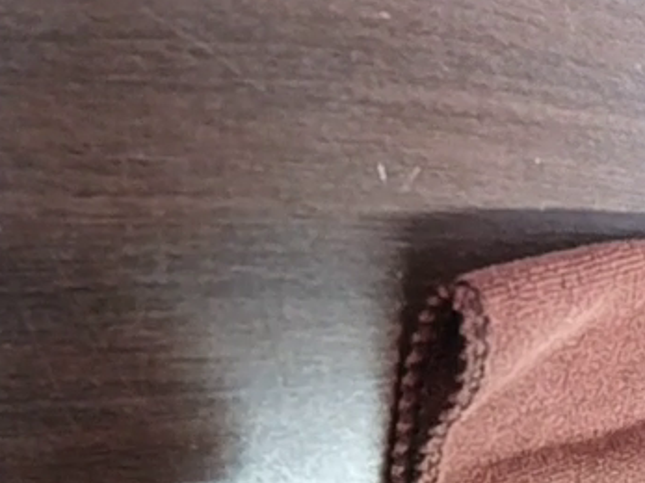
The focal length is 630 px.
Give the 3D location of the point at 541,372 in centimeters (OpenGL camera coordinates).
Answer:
(4.9, -2.8, -13.1)

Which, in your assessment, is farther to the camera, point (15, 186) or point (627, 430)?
point (627, 430)

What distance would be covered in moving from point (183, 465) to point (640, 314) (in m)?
0.110

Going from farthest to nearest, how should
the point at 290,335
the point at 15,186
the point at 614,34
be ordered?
1. the point at 614,34
2. the point at 290,335
3. the point at 15,186

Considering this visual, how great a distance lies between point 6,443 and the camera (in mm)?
94

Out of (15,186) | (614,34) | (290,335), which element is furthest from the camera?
(614,34)

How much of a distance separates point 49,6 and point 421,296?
0.277 feet

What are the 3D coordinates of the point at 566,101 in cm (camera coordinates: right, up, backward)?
(5.3, 3.1, -12.8)

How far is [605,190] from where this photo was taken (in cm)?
13.5

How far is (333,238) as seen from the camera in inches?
4.38

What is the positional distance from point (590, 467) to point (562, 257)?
0.055m

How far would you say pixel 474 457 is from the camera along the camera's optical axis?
0.418ft

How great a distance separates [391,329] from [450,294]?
16 millimetres

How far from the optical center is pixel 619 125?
0.135 m

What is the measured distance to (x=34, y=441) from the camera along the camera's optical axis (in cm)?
9.6

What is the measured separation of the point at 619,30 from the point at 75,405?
5.55 inches

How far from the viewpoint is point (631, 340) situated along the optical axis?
14.0 centimetres

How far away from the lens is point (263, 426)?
4.39 inches

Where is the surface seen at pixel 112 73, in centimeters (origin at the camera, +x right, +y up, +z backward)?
(-3.3, 2.7, -9.3)

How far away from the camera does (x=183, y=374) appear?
10.4 cm

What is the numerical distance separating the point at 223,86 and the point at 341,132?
0.022 m

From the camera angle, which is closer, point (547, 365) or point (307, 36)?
point (307, 36)

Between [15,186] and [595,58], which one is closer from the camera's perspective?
[15,186]
